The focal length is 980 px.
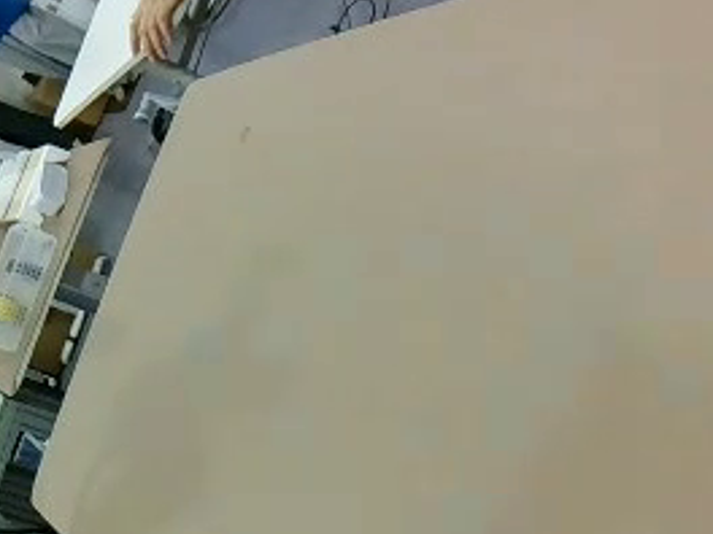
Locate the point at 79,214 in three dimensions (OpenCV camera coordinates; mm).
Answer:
(-635, -129, 2202)

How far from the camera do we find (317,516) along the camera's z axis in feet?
2.26

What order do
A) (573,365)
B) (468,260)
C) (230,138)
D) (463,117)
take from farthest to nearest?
(230,138) → (463,117) → (468,260) → (573,365)

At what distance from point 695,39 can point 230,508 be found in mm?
509

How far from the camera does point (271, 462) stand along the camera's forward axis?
2.506 feet

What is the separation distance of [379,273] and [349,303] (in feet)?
0.12

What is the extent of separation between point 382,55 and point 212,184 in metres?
0.29

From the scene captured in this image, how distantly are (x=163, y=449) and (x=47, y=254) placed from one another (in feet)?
4.53

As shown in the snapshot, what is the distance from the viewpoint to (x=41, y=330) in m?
2.15

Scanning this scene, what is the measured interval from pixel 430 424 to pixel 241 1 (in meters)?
3.67

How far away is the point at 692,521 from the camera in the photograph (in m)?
0.45

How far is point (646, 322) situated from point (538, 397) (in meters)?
0.08

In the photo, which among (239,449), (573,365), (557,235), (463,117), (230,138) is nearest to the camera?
(573,365)

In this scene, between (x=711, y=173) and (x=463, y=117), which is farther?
(x=463, y=117)

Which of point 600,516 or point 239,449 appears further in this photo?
point 239,449

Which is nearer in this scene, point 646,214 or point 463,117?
point 646,214

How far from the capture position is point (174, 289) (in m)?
1.06

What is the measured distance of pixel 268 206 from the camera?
37.38 inches

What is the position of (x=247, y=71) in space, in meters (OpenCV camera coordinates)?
(-0.125, -0.233, 1.140)

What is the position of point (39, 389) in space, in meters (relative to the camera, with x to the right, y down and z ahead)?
(-0.725, 0.276, 2.151)

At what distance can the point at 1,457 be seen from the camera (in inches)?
80.43

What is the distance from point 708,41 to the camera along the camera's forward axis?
0.57 metres

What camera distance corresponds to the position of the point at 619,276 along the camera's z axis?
0.55m
